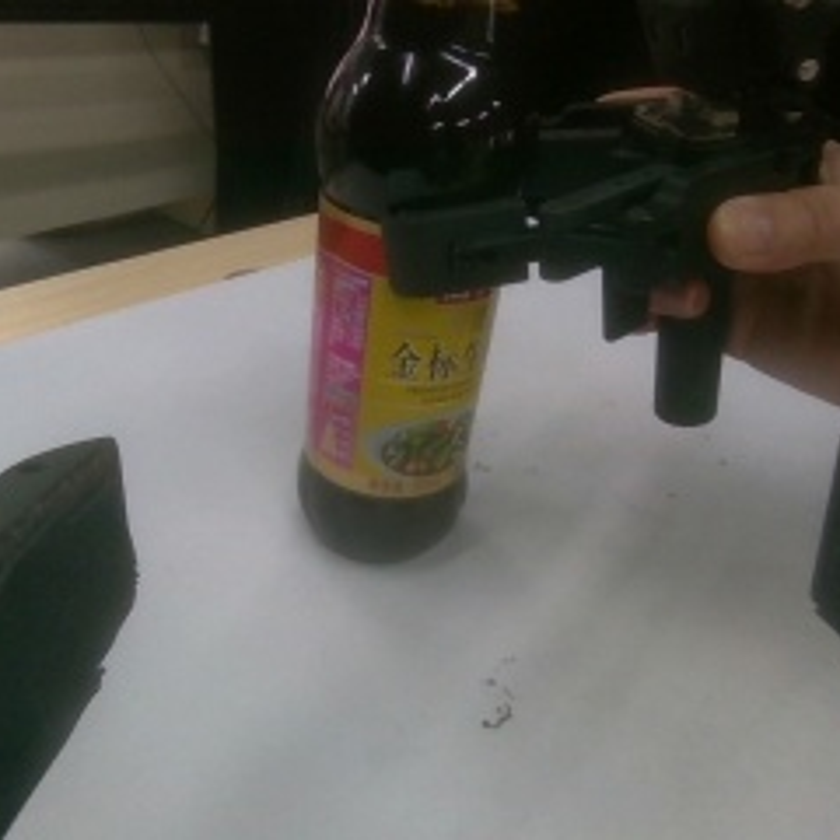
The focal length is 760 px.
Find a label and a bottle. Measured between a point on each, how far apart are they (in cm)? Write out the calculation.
Label: at (397, 344), depth ≈ 23.2 cm
Bottle: at (425, 110), depth ≈ 20.0 cm
Offset across the image ≈ 6.0 cm
Depth offset = 23.2 - 20.0 = 3.2 cm
Total distance = sqrt(offset across the image^2 + depth offset^2) = sqrt(6.0^2 + 3.2^2) = 6.8 cm
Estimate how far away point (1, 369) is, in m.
0.363
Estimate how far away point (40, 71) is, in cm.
145.4
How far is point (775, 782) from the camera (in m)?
0.229
